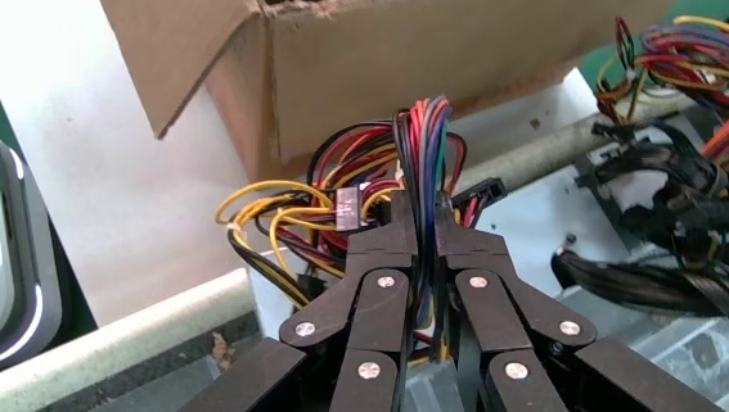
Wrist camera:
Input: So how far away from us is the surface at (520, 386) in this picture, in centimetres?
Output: 8.4
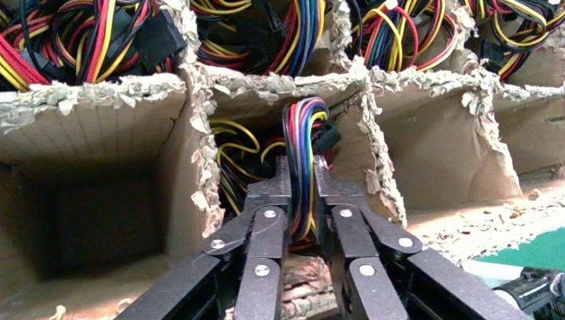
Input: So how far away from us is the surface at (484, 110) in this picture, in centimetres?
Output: 22.1
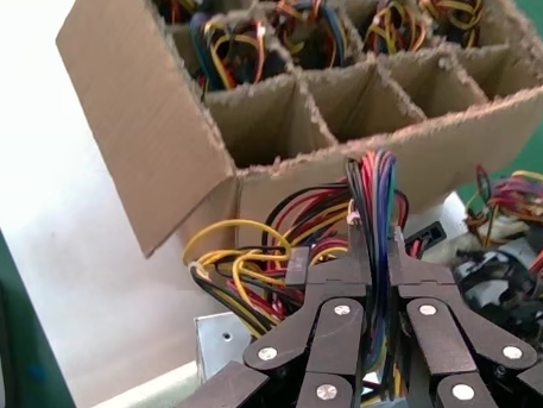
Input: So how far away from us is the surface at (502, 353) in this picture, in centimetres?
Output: 9.3
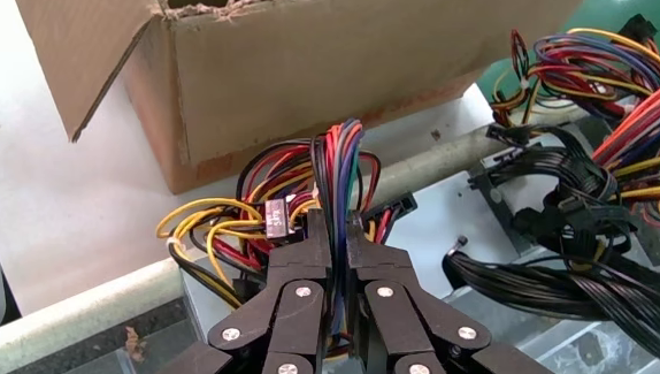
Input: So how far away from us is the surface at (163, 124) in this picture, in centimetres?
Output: 35.3
